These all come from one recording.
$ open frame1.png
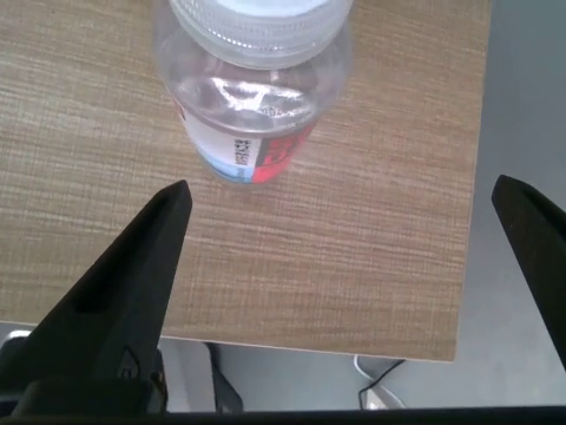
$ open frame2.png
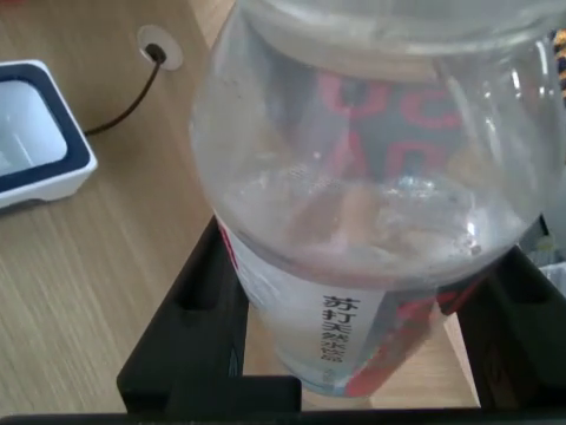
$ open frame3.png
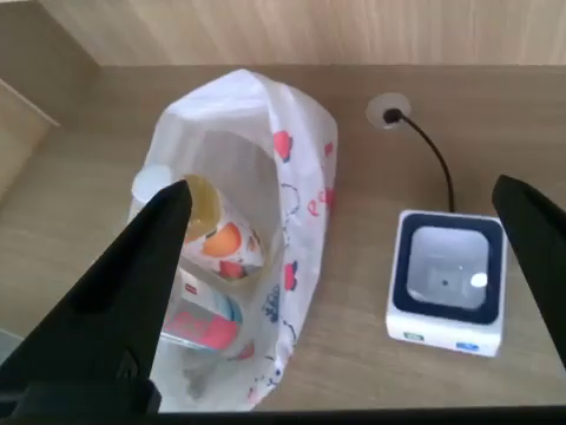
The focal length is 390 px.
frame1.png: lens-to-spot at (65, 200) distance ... 25.0cm
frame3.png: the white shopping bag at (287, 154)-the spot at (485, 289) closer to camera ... The spot at (485, 289)
